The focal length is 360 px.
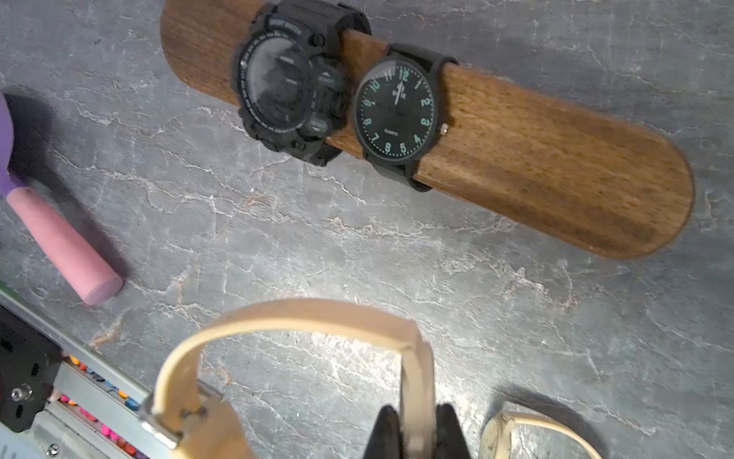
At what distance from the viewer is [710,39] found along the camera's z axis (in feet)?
0.609

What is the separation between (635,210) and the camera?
0.127 metres

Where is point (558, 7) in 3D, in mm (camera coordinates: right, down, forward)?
(121, -130, 212)

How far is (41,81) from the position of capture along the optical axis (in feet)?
1.127

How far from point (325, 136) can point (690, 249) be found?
21.2cm

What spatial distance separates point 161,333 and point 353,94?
0.242 meters

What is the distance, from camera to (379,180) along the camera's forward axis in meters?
0.246

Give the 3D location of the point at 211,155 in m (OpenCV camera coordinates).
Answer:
(-0.115, -0.053, 0.289)

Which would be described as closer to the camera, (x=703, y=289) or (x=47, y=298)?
(x=703, y=289)

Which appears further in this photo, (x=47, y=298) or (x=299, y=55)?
(x=47, y=298)

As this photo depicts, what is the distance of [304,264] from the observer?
0.263m

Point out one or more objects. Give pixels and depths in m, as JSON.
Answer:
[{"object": "purple-and-pink trowel", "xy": [55, 223], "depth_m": 0.300}, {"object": "veined grey table", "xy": [673, 358], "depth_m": 0.189}, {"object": "cream watch", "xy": [492, 447], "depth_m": 0.201}, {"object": "grey tabletop", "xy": [729, 358], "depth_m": 0.181}, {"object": "black analog watch", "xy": [395, 116], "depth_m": 0.147}, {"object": "stand", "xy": [550, 172], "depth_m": 0.137}]

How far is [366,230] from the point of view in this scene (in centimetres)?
24.9

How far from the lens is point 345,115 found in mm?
163

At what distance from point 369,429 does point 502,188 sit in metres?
0.182

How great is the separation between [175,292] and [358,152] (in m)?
0.201

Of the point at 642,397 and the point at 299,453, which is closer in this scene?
the point at 642,397

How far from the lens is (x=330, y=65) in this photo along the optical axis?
150 millimetres
